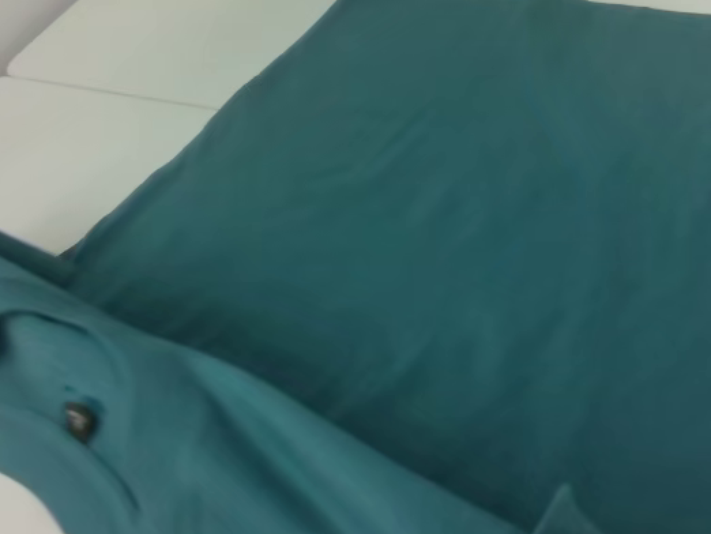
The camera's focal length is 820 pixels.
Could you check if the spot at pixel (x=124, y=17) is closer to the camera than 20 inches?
No
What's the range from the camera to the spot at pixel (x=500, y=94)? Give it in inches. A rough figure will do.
Approx. 22 inches
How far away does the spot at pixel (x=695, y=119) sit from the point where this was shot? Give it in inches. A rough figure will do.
Approx. 19 inches
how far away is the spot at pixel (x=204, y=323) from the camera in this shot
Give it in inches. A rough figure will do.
Approx. 20 inches
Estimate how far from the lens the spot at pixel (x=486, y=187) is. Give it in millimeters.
Approx. 502 millimeters
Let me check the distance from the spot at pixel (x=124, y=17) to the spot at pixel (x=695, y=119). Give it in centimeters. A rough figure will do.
Approx. 62 centimeters
